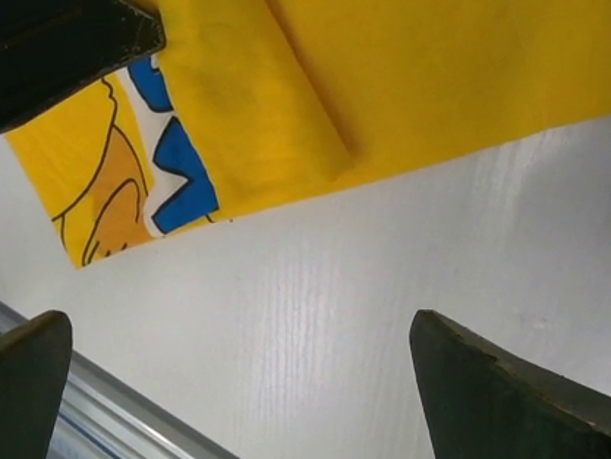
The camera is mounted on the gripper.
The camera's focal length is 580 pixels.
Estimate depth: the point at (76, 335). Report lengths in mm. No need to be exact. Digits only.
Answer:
377
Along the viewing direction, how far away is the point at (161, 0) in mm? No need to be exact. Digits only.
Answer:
208
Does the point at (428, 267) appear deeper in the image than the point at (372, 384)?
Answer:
no
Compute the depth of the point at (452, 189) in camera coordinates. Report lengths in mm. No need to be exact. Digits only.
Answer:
185
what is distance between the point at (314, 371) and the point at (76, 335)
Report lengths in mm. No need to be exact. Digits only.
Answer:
197
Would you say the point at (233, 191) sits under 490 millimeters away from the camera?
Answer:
yes
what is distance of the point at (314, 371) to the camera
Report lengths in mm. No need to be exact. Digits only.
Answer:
260
